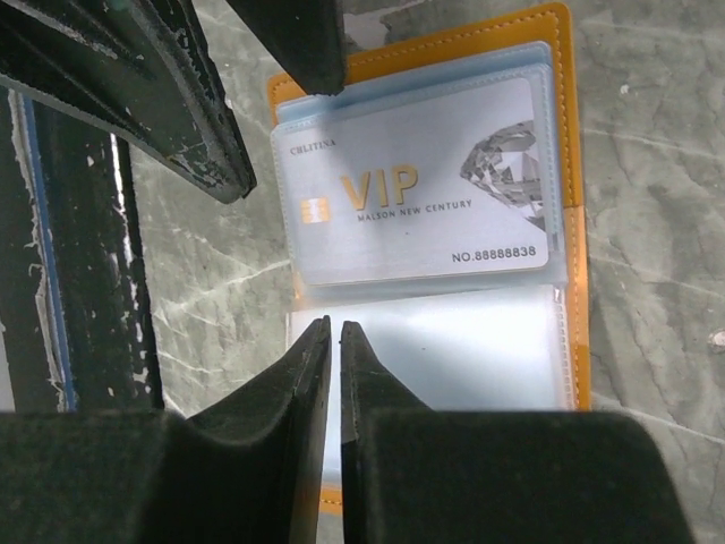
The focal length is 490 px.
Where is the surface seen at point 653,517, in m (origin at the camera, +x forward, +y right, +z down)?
(0.029, 0.017, 0.015)

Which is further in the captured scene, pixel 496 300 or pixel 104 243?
pixel 104 243

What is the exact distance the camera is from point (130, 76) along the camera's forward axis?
9.8 centimetres

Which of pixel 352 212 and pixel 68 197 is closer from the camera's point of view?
pixel 352 212

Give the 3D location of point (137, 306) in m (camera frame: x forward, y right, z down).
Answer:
(0.238, -0.110, 0.017)

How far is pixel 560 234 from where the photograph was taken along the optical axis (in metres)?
0.141

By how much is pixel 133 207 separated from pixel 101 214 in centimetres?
2.3

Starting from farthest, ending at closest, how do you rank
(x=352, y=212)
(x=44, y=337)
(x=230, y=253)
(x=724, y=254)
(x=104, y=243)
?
(x=44, y=337) → (x=104, y=243) → (x=230, y=253) → (x=352, y=212) → (x=724, y=254)

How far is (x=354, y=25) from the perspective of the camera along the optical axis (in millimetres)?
174

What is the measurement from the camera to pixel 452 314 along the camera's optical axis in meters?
0.151

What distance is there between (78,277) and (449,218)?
204mm

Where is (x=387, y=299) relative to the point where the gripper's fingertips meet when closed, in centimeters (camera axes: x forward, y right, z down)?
(1.6, 1.7, -0.9)

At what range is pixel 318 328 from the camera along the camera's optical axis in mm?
133

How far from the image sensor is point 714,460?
141mm

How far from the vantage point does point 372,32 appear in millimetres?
171

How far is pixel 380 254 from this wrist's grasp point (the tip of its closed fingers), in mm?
32

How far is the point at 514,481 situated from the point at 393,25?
168 mm

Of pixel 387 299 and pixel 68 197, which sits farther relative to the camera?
pixel 68 197

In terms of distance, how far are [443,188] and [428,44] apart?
0.152 feet

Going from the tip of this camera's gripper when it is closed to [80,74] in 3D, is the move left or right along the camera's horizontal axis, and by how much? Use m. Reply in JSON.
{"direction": "left", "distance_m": 0.052}

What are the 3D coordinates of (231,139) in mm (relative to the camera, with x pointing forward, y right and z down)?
(108, -29, -29)

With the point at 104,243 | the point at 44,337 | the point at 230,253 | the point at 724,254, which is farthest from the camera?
the point at 44,337

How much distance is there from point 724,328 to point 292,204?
137 mm

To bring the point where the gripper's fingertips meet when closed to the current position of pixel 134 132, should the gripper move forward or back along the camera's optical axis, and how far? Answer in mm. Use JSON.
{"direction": "back", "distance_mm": 37}

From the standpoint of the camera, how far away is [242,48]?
195 mm

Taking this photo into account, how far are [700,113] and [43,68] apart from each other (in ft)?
0.534

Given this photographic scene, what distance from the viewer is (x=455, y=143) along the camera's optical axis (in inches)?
5.82
